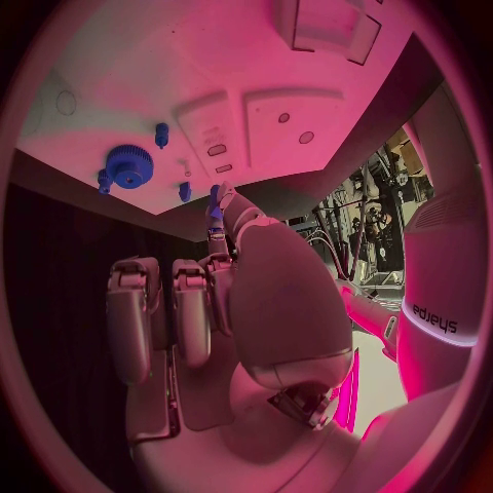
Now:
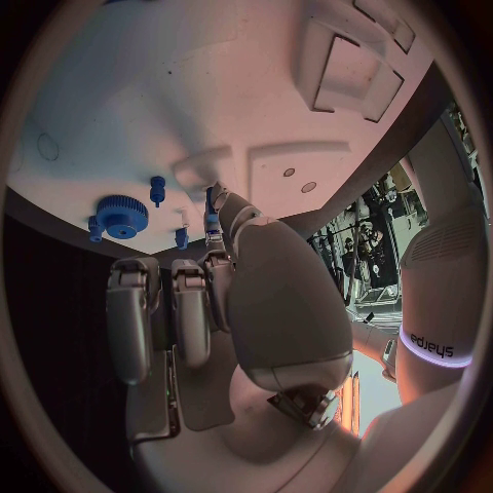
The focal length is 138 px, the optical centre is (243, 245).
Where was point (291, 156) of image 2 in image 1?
[283, 100]
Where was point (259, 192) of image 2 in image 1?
[256, 140]
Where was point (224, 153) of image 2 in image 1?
[221, 97]
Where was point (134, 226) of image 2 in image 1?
[140, 174]
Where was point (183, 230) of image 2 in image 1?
[186, 184]
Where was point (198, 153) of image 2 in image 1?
[198, 98]
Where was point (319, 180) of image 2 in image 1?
[316, 130]
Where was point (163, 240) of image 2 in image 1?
[168, 197]
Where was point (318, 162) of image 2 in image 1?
[312, 109]
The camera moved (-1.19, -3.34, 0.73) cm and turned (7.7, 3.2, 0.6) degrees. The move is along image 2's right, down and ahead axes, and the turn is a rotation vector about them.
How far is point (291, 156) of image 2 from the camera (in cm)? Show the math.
Same point in image 1: (283, 100)
Lens distortion: too large to triangulate
Estimated depth ≈ 11.3 cm
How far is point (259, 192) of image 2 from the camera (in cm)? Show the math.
Same point in image 1: (256, 140)
Lens distortion: too large to triangulate
Estimated depth ≈ 16.0 cm
